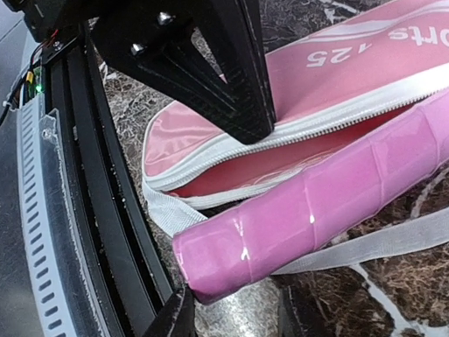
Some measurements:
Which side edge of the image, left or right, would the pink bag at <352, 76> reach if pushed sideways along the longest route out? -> left
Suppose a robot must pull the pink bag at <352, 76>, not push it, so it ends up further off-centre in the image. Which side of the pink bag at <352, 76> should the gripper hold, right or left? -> right
